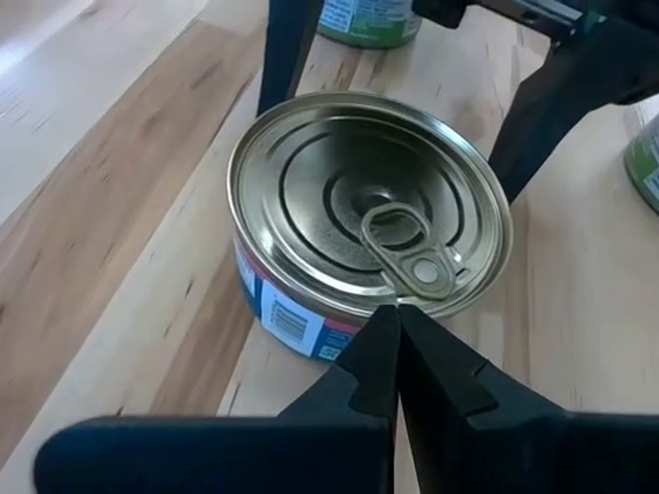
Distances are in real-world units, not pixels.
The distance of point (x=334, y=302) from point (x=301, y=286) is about 9 millimeters.
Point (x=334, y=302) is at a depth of 113 millimeters.
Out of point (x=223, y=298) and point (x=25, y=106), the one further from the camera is point (x=25, y=106).
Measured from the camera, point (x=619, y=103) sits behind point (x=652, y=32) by 22 millimeters.
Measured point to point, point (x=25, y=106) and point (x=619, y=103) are 225 millimeters apart.
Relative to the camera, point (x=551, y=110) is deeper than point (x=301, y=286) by 28 millimeters.
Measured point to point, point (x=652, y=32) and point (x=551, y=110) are 35 millimeters apart.
